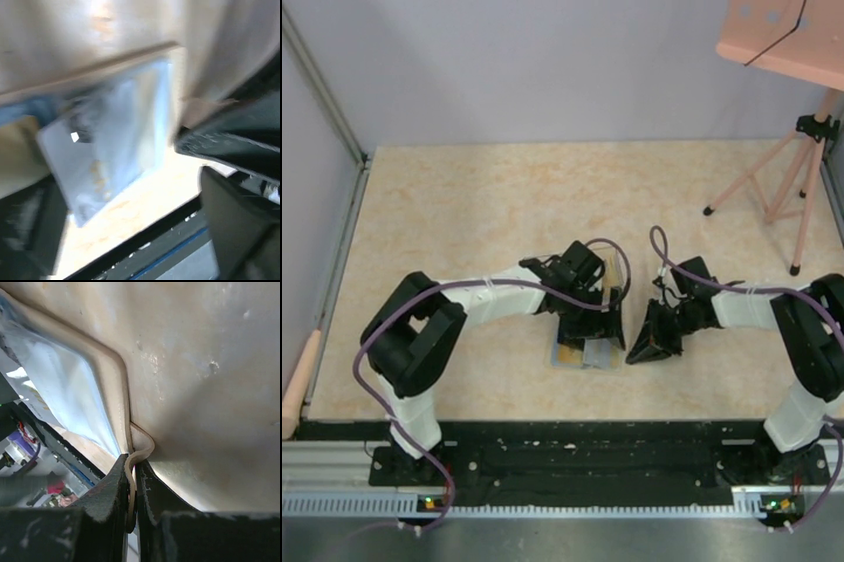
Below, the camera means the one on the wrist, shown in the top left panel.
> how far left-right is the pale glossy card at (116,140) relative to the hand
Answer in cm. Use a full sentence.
To be in line with the pale glossy card at (116,140), the fingertips should slide 1.1 centimetres left.
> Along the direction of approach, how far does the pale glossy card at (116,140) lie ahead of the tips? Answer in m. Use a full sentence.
The pale glossy card at (116,140) lies ahead of the gripper tips, along the gripper axis, by 0.016 metres.
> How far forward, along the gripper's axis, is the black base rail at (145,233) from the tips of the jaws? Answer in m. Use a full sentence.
The remaining forward travel before the fingers are even with the black base rail at (145,233) is 0.018 metres.
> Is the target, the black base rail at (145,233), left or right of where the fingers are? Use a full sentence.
The lateral correction needed for the black base rail at (145,233) is to the right.
